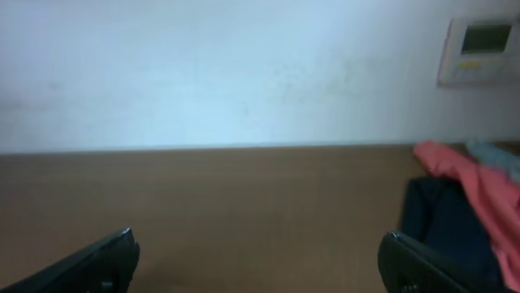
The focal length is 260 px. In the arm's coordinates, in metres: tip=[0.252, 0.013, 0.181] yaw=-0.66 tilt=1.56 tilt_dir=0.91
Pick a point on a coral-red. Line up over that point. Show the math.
Coral-red: at (476, 176)
Going straight down, the gripper lands: below the picture
Error right in the picture: about 0.315 m
Error up in the picture: about 0.264 m
Picture right, in the arm's axes = (cos(yaw), sin(yaw)) = (cos(-0.66), sin(-0.66)) = (0.790, -0.613)
Picture up, in the arm's axes = (-sin(yaw), cos(yaw)) = (0.613, 0.790)
Move = error right * picture right + error up * picture up = 0.315 * (0.790, -0.613) + 0.264 * (0.613, 0.790) = (0.411, 0.015) m
New position = tip + move = (0.252, 0.013) + (0.411, 0.015) = (0.663, 0.028) m
Length of the move = sqrt(0.411^2 + 0.015^2) = 0.411 m
Lined up already (within 0.02 m)? 0.411 >= 0.02, so no
